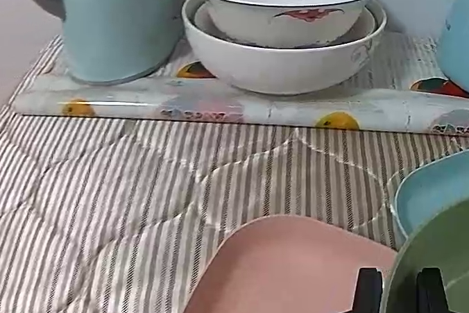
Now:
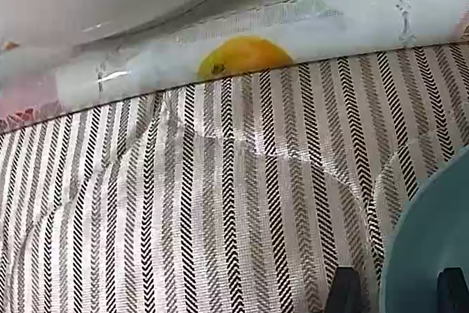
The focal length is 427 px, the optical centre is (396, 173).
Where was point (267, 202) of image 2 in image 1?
[344, 178]
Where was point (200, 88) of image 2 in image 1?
[313, 130]
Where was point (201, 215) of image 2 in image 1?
[314, 178]
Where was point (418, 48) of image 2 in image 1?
[411, 133]
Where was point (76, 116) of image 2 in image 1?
[244, 125]
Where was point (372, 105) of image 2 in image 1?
[389, 152]
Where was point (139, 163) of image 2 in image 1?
[284, 153]
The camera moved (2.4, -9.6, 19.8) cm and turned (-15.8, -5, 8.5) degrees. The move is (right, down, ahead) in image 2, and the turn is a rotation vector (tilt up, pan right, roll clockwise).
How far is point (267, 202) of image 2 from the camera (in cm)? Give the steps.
Same point in image 1: (344, 178)
Lens distortion: too large to triangulate
Depth ≈ 13.8 cm
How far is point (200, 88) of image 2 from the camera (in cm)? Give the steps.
Same point in image 1: (313, 130)
Lens distortion: too large to triangulate
Depth ≈ 15.6 cm
